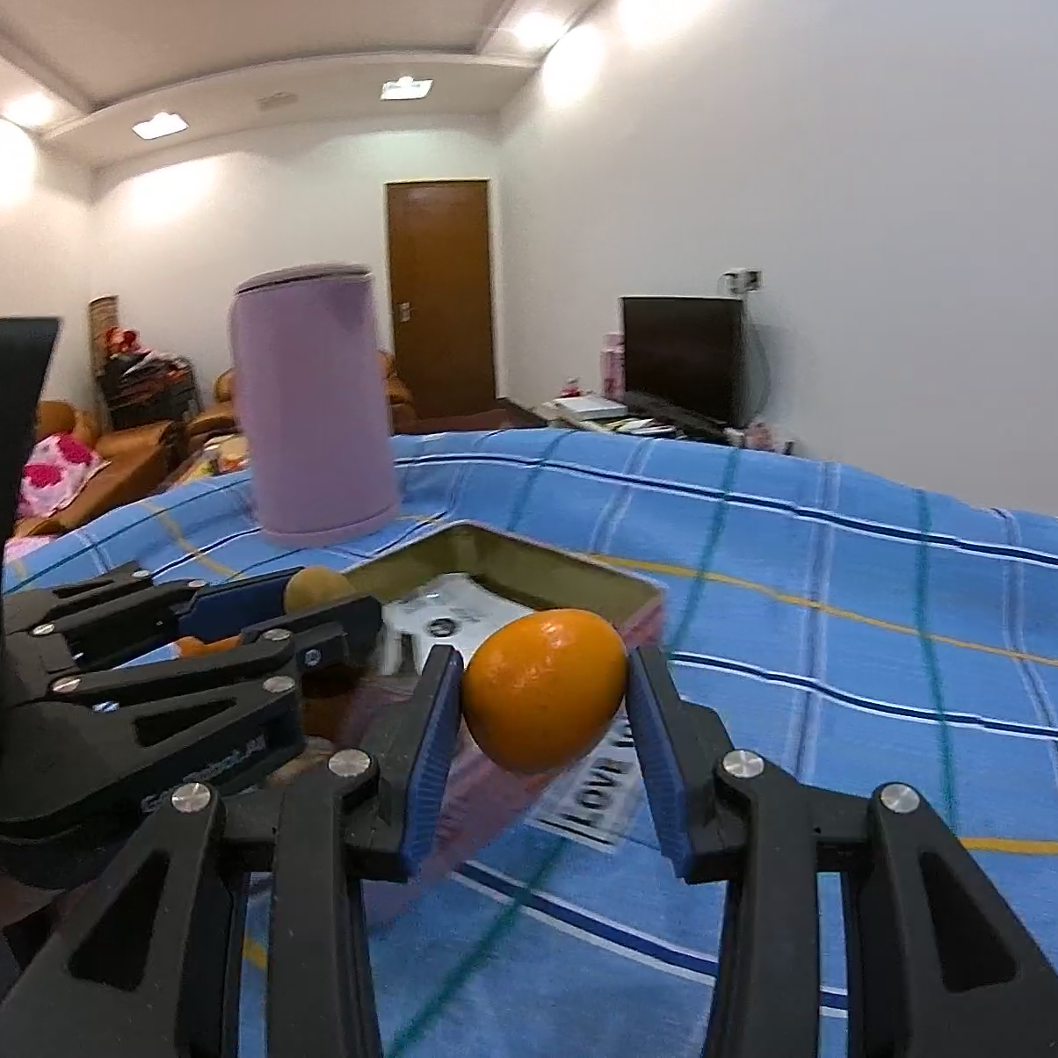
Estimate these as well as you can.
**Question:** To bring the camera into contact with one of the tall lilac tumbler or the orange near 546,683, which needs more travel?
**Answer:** the tall lilac tumbler

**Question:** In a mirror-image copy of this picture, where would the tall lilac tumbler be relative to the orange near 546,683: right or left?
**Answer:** right

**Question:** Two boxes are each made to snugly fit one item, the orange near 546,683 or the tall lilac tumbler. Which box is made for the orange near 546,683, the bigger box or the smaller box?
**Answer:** the smaller box

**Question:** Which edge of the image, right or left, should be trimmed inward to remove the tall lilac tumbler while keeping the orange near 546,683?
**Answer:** left

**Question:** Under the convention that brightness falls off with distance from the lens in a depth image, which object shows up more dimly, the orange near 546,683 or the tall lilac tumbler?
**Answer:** the tall lilac tumbler

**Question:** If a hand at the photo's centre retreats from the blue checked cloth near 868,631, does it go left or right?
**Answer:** left

